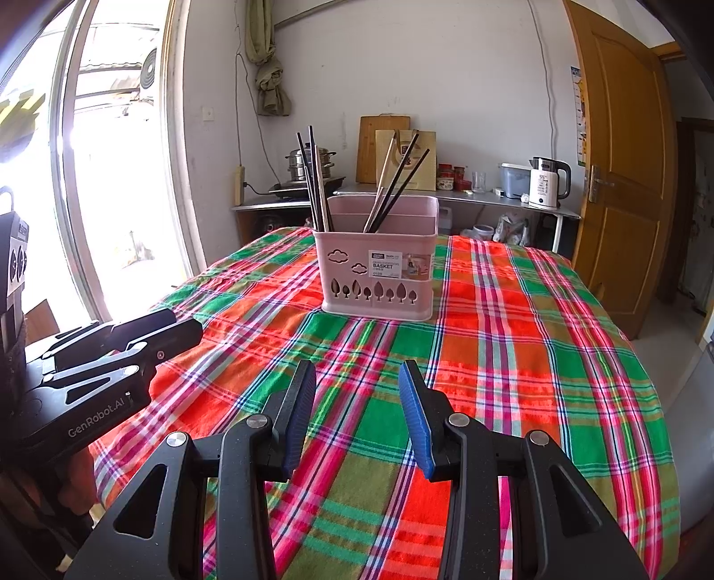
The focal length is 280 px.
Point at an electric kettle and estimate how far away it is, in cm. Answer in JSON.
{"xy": [544, 194], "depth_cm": 93.9}
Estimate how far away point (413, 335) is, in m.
0.307
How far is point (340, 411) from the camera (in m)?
0.223
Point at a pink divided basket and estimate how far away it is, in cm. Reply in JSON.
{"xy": [370, 275], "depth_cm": 32.4}
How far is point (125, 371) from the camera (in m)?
0.086
